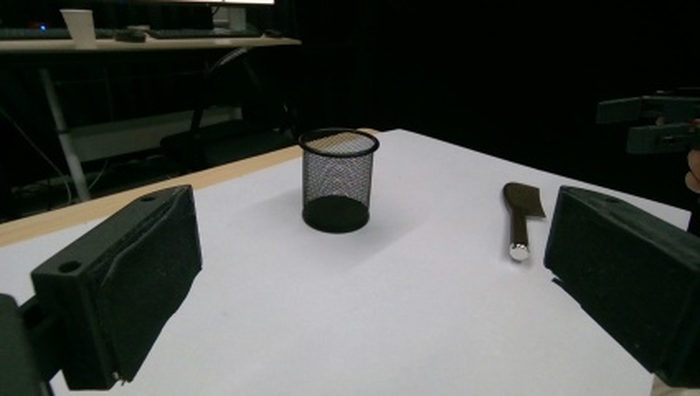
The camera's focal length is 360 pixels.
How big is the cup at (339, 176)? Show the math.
Physical size ≈ 12.5 cm
Opposite edges: (339, 129), (339, 231)
Size in pixels = 231 − 129 = 102 px
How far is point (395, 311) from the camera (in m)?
0.31
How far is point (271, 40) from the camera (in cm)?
149.8
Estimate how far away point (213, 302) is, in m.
0.31
